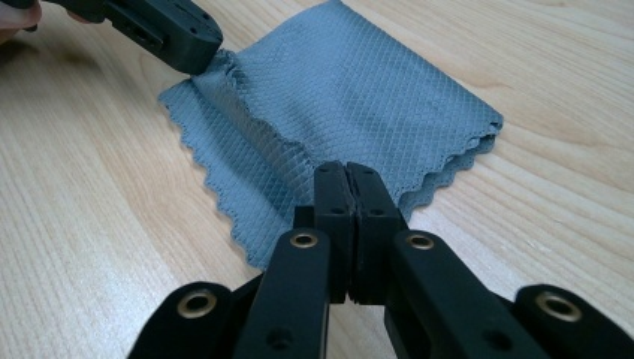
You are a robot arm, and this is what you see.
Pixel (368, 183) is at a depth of 8.7 centimetres.
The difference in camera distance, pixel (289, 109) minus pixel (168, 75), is -3.7 centimetres.
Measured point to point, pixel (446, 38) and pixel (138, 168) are 17.9 centimetres apart.
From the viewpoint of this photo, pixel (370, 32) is 17.1 centimetres away.
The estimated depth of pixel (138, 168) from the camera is 14.1 centimetres.
